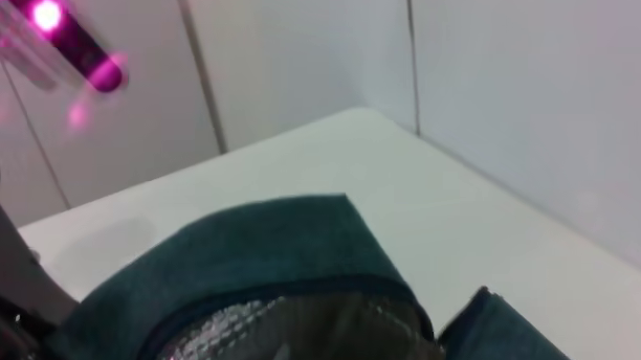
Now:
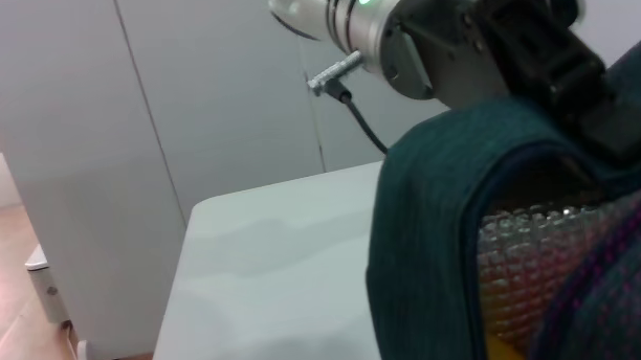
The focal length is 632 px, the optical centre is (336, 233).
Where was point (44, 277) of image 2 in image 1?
out of view
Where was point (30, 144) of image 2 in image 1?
out of view
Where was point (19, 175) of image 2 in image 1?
out of view
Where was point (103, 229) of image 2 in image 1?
out of view
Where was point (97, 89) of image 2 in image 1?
out of view
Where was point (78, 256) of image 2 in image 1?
out of view
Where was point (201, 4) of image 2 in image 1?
out of view
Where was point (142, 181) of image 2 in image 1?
out of view
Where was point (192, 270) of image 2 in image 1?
out of view
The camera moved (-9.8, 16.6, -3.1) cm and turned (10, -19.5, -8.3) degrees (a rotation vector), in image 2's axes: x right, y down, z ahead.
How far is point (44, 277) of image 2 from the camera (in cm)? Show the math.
In image 1: out of view, so can't triangulate
Depth by eye: about 211.1 cm
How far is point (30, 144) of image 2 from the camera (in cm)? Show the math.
In image 1: out of view, so can't triangulate
Depth by eye: about 152.1 cm
